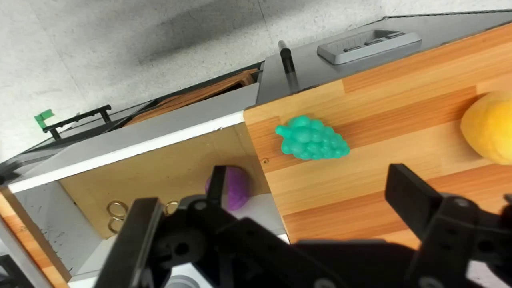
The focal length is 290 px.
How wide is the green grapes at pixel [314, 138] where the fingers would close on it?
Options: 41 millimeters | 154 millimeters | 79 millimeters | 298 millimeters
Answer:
41 millimeters
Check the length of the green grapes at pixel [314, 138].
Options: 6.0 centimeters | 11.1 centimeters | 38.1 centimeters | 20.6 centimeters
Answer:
6.0 centimeters
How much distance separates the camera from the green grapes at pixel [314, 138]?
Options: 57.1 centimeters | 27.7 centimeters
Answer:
27.7 centimeters
